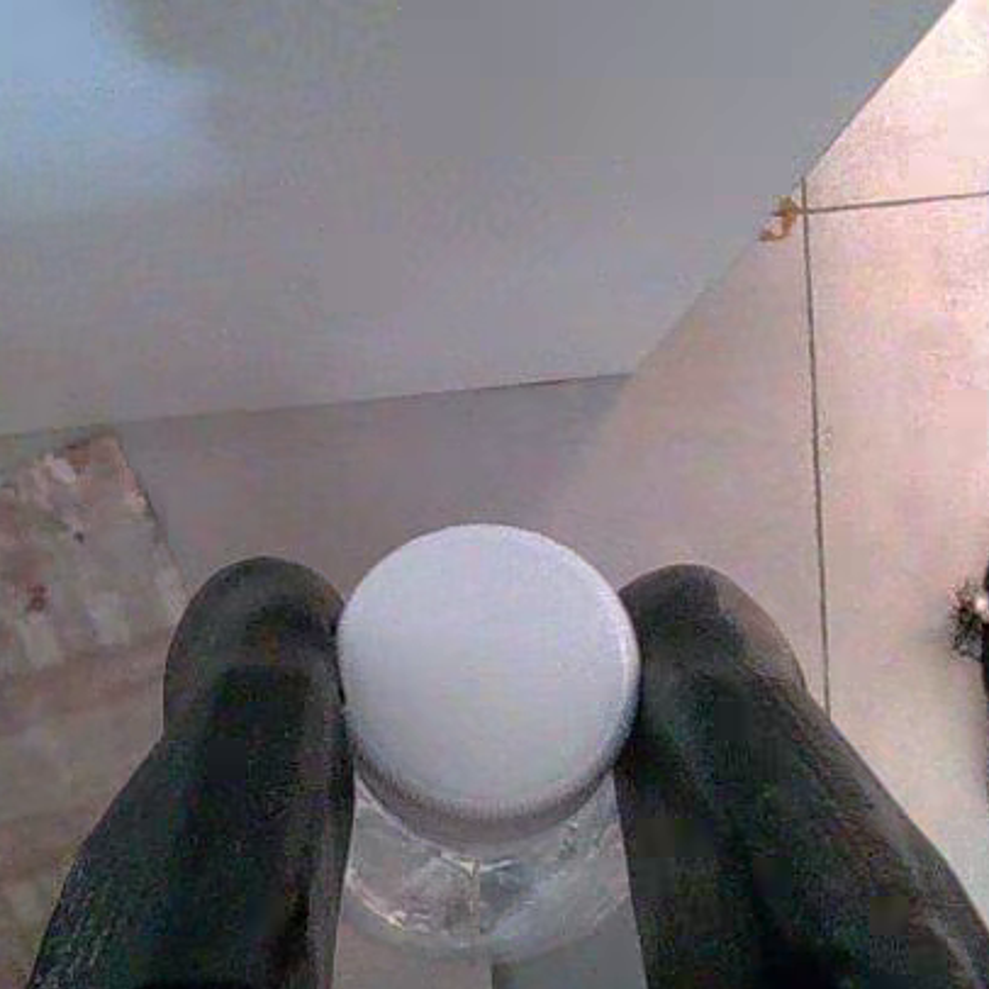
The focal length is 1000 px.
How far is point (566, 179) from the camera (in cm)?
24.5
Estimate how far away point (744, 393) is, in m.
0.602
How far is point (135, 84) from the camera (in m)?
0.178
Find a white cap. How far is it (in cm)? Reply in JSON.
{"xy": [485, 644], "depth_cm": 8.4}
